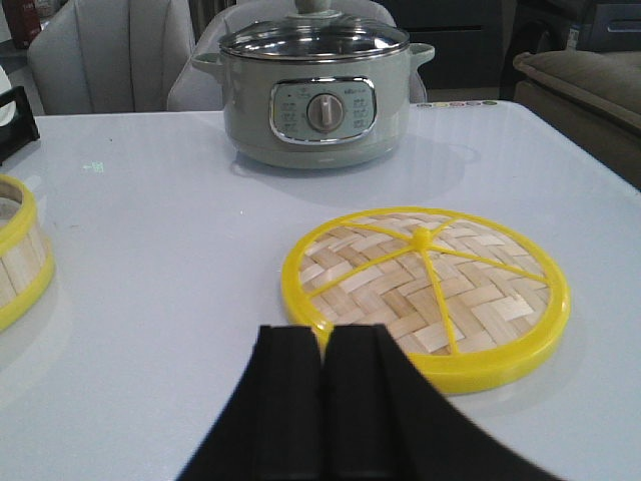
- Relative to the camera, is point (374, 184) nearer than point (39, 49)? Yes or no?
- Yes
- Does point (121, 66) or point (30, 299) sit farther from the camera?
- Point (121, 66)
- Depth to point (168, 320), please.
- 380mm
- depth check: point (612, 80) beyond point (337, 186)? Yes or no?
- Yes
